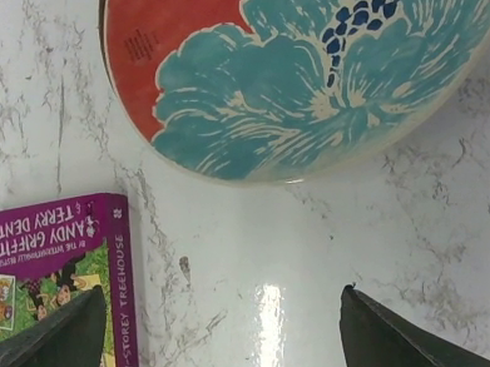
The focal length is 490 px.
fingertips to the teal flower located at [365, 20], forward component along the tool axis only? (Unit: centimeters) 14.0 cm.
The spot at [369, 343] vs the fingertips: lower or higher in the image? Lower.
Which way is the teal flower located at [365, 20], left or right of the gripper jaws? Right.
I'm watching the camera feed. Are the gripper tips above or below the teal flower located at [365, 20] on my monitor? Below.
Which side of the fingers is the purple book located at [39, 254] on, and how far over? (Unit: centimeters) Left: 12.5 cm.
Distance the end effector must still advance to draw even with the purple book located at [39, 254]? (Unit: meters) 0.125 m.
